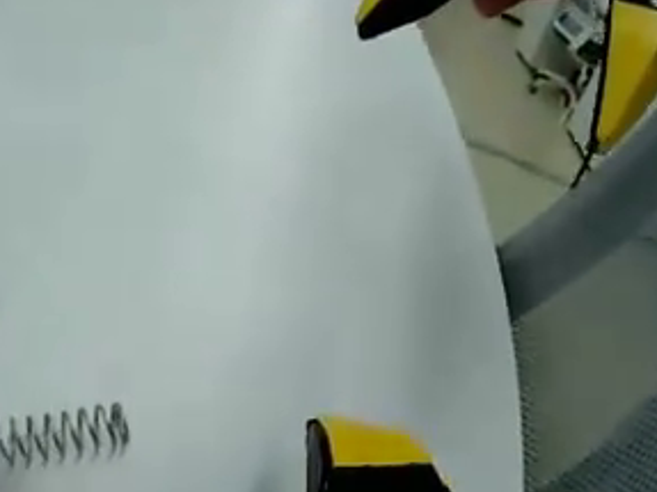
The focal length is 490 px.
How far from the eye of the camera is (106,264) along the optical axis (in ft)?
0.638

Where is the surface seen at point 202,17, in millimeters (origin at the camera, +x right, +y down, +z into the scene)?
(-105, -208, 394)

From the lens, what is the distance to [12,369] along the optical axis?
148 millimetres

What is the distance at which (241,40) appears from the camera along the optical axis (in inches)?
15.04

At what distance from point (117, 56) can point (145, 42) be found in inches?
1.31

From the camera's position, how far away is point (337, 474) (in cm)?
9.3

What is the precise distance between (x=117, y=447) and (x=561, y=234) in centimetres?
26.5

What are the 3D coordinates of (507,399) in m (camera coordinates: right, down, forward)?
(0.096, 0.076, 0.227)

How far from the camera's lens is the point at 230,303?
0.679ft

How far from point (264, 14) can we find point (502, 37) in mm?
3970

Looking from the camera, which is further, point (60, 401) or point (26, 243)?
point (26, 243)

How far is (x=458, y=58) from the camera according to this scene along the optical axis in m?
2.920

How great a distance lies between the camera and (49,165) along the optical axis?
21.9 centimetres

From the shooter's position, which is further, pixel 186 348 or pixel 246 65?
pixel 246 65

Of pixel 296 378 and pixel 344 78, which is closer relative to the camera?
pixel 296 378

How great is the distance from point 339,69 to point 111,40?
0.192 meters

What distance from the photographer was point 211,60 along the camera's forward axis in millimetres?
342

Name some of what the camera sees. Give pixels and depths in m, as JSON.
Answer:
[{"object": "spring", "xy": [62, 435], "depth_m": 0.142}]
